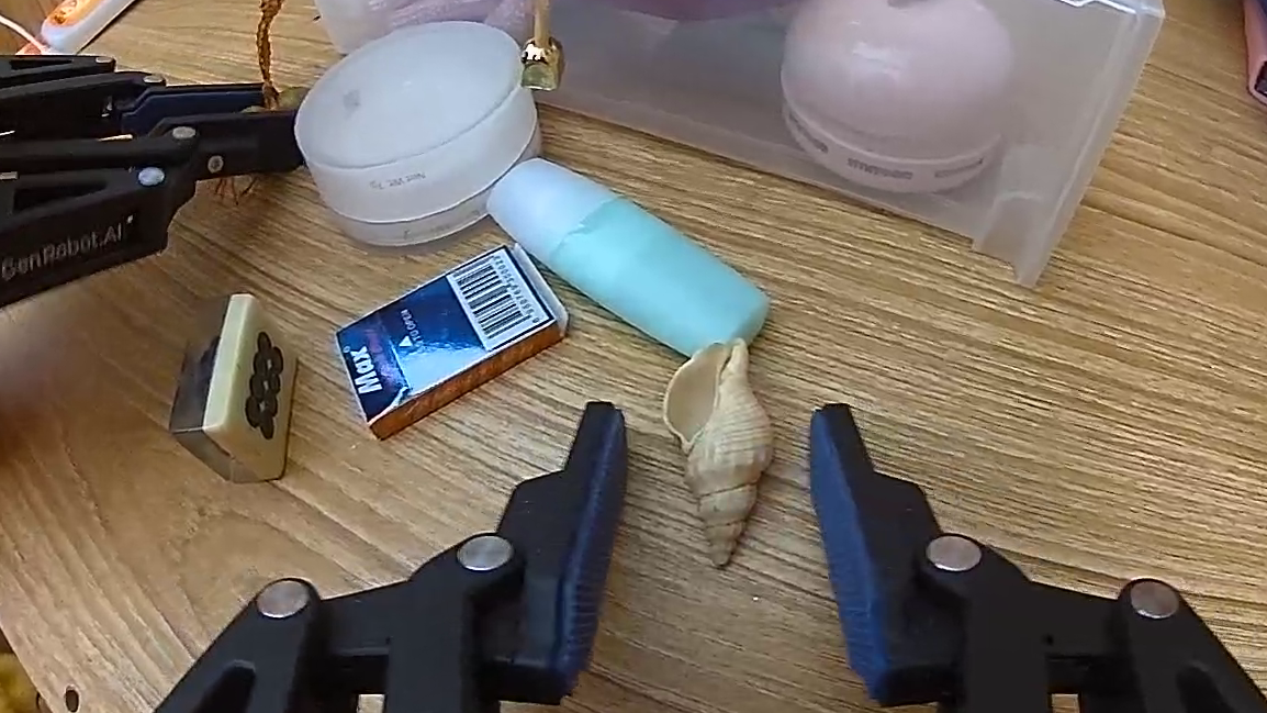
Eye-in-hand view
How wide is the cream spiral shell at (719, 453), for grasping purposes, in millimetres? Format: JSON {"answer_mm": 16}
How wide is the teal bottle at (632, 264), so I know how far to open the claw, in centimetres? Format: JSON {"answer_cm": 2.3}
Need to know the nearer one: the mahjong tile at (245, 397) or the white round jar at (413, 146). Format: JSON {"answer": "mahjong tile"}
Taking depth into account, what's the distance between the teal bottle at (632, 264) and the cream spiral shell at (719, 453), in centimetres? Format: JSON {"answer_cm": 4.6}
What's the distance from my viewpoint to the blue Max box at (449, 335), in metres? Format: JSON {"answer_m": 0.138}
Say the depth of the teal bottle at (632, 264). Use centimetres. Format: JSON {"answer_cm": 14.2}
